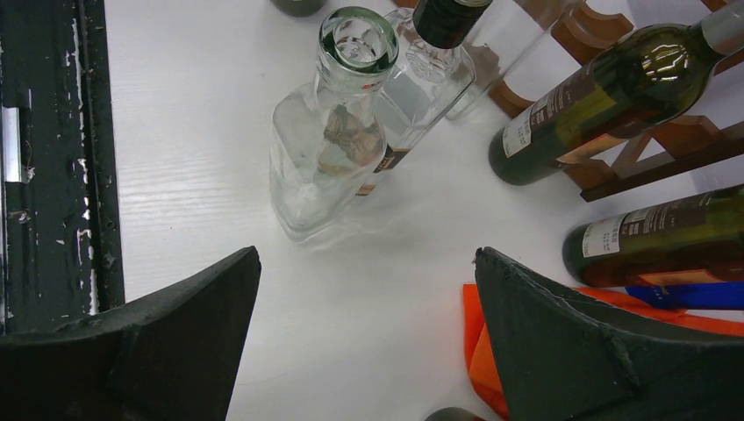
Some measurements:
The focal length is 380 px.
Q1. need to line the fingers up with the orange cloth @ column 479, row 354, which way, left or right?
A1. Right

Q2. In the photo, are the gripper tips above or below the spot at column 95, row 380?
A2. Above

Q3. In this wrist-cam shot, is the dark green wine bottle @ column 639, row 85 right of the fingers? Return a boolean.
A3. True

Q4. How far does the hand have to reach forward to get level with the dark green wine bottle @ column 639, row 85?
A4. 162 millimeters

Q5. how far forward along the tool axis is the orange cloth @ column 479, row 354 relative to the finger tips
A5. 36 millimeters

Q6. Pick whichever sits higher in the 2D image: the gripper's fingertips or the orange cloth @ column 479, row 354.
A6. The gripper's fingertips

